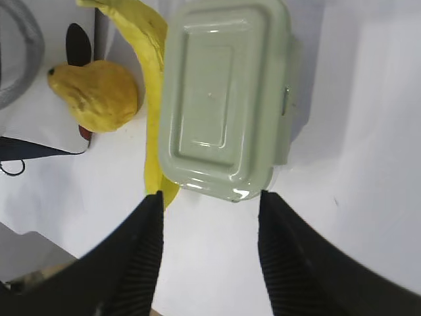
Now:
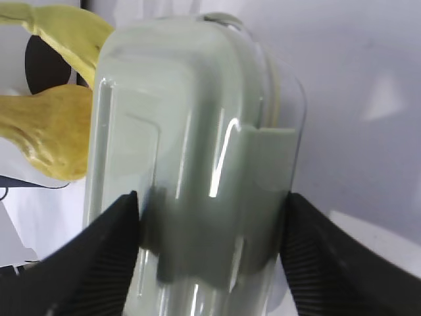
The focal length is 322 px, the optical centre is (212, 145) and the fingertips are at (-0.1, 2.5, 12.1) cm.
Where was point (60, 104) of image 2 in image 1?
[103, 72]
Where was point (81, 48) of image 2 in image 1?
[141, 23]
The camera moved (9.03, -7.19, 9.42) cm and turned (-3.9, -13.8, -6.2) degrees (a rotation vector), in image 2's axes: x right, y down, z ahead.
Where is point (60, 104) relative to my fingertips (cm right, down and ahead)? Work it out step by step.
In image 1: (103, 72)
Lens distortion: small
With the camera's turn undone = (103, 72) rotated by (3.9, 13.8, 6.2) degrees = (192, 46)
Disparity in x = 192 − 60 = 132 px
Pixels from centre = 192 − 212 = -20 px
Depth = (focal length × move right − pixels from centre × move ahead) / disparity = (322 × 9.03 − (-20) × 9.42) / 132 = (2907.66 − (-188.4)) / 132 = 3096.06 / 132 = 23.5 cm
Right of the camera = (x − centre x) × depth / focal length = (60 − 212) × 23.5 / 322 = -11.1 cm
Down from the camera = (y − centre y) × depth / focal length = (104 − 145) × 23.5 / 322 = -3.0 cm
From the fingertips = (right, down, depth) − fingertips = (-11.1, -3.0, 23.5) − (-0.1, 2.5, 12.1) = (-11.0, -5.5, 11.4) cm
Between the fingers? no
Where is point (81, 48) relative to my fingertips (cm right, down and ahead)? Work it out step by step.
In image 1: (141, 23)
Lens distortion: small
With the camera's turn undone = (141, 23) rotated by (3.9, 13.8, 6.2) degrees = (233, -3)
Disparity in x = 233 − 81 = 152 px
Pixels from centre = 233 − 212 = 21 px
Depth = (focal length × move right − pixels from centre × move ahead) / disparity = (322 × 9.03 − 21 × 9.42) / 152 = (2907.66 − 197.82) / 152 = 2709.84 / 152 = 17.8 cm
Right of the camera ≈ -7.1 cm
Down from the camera ≈ -5.3 cm
From the fingertips = (right, down, depth) − fingertips = (-7.1, -5.3, 17.8) − (-0.1, 2.5, 12.1) = (-7.0, -7.8, 5.7) cm
Between the fingers? no
